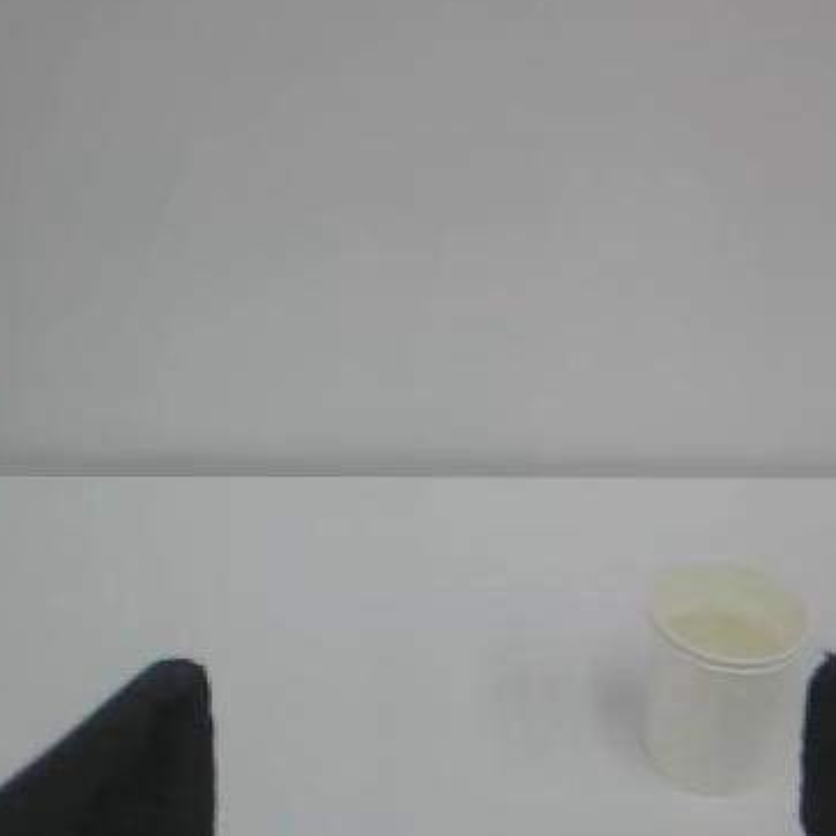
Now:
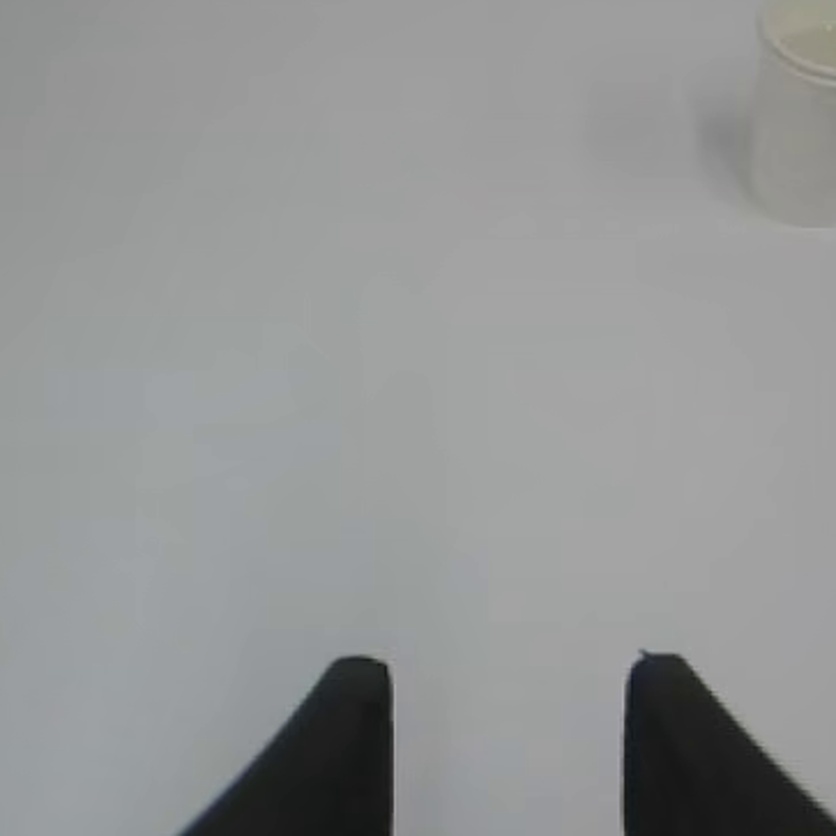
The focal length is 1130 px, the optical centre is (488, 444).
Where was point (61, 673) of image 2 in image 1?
out of view
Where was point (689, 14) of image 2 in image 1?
[582, 580]
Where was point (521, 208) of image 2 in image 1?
[423, 770]
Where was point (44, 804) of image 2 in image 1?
out of view
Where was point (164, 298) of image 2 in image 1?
out of view
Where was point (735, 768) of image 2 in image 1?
on the gripper
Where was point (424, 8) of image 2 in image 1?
[336, 563]
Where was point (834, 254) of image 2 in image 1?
[735, 831]
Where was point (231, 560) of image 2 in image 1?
out of view
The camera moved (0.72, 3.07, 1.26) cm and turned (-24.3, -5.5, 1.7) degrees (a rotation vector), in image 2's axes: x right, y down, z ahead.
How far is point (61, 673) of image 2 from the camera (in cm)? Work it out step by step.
Match in image 1: out of view, so can't triangulate
Estimated depth ≈ 38.0 cm
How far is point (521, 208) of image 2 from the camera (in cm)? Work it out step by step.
Match in image 1: (423, 770)
Lens distortion: small
Corrected for the turn = (423, 770) rotated by (24.3, 5.5, -1.7) degrees = (536, 281)
Shift in y = 281 − 208 = 73 px
Pixels from centre = 281 − 444 = -163 px
Depth = (focal length × move down − pixels from centre × move ahead) ÷ shift = (1130 × 3.07 − (-163) × 1.26) ÷ 73 = (3469.1 − (-205.38)) ÷ 73 = 3674.48 ÷ 73 = 50.3 cm
